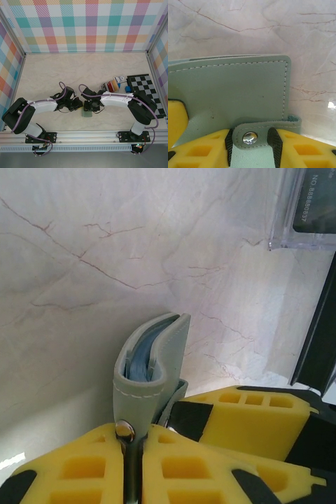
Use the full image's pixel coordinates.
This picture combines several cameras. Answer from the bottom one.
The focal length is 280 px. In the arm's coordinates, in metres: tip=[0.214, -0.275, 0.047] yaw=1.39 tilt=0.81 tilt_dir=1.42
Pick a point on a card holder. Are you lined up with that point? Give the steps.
Card holder: pixel (152, 358)
Spot straight below the gripper: (79, 402)
Offset right in the image ≈ 0.014 m
Offset up in the image ≈ 0.025 m
Image right, in the arm's axes = (cos(yaw), sin(yaw)) = (cos(1.39), sin(1.39)) = (0.180, 0.984)
Image up, in the arm's axes = (-sin(yaw), cos(yaw)) = (-0.984, 0.180)
Move = offset right × image right + offset up × image up = 0.014 × (0.180, 0.984) + 0.025 × (-0.984, 0.180) = (-0.022, 0.018) m
Goal = tip + move = (0.214, -0.275) + (-0.022, 0.018) = (0.192, -0.257) m
Distance to move = √((-0.022)² + 0.018²) = 0.028 m
Lined up (within 0.02 m)? 0.028 ≥ 0.02, so no
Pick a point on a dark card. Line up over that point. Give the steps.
Dark card: pixel (324, 203)
Spot straight below the gripper: (79, 402)
Offset right in the image ≈ 0.181 m
Offset up in the image ≈ 0.075 m
Image right, in the arm's axes = (cos(yaw), sin(yaw)) = (cos(1.39), sin(1.39)) = (0.180, 0.984)
Image up, in the arm's axes = (-sin(yaw), cos(yaw)) = (-0.984, 0.180)
Move = offset right × image right + offset up × image up = 0.181 × (0.180, 0.984) + 0.075 × (-0.984, 0.180) = (-0.041, 0.192) m
Goal = tip + move = (0.214, -0.275) + (-0.041, 0.192) = (0.173, -0.083) m
Distance to move = √((-0.041)² + 0.192²) = 0.196 m
Lined up before the move (within 0.02 m)? 0.196 ≥ 0.02, so no
